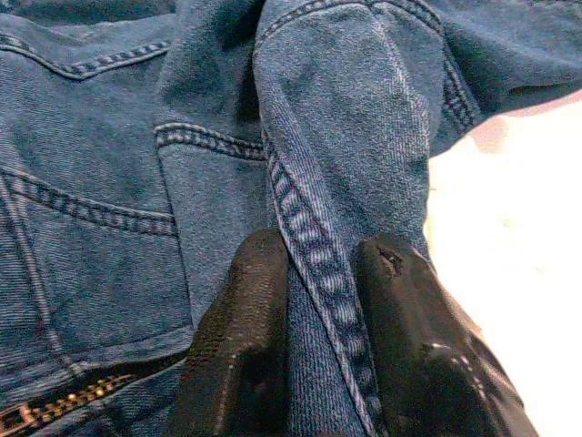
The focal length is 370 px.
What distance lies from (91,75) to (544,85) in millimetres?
187

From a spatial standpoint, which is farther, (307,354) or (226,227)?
(226,227)

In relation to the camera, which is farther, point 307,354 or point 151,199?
point 151,199

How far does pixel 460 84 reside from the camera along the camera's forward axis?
147 mm

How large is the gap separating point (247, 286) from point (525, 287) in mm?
105

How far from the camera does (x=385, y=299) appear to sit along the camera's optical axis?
2.86 inches

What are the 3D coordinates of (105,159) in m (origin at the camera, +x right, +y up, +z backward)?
(-0.060, 0.019, -0.119)

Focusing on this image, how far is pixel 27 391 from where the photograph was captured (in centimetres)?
8.1

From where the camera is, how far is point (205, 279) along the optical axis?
107 millimetres

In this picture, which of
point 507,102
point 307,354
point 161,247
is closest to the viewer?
point 307,354

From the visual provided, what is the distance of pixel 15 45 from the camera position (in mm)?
125

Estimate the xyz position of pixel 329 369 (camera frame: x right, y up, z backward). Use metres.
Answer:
(0.008, -0.033, -0.079)

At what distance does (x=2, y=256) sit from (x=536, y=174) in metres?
0.183

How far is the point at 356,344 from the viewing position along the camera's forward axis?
80mm

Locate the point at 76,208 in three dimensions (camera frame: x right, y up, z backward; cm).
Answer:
(-6.1, 0.2, -10.4)

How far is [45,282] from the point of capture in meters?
0.091

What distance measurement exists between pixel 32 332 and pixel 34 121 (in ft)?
0.214

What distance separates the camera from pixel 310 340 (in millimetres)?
81

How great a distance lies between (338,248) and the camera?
0.092 meters

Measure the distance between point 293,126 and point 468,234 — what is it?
0.078 metres

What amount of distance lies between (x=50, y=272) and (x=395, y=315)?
0.085 m

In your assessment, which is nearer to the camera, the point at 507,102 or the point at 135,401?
the point at 135,401

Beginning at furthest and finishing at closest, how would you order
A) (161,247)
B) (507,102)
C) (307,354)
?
(507,102)
(161,247)
(307,354)
